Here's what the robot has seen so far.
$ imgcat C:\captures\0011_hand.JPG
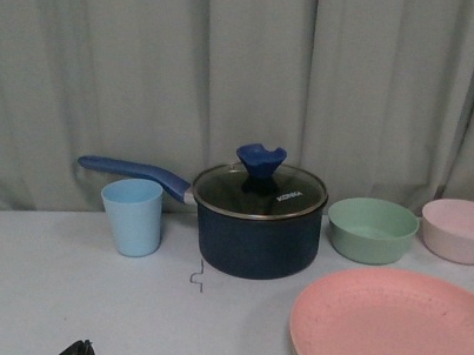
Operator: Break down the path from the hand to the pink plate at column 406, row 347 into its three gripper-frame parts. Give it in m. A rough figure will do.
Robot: Right by 0.16 metres, down by 0.25 metres, forward by 0.27 metres
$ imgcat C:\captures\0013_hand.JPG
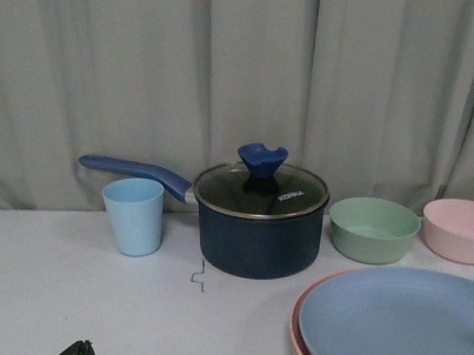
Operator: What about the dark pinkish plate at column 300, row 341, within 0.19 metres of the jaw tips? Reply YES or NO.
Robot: NO
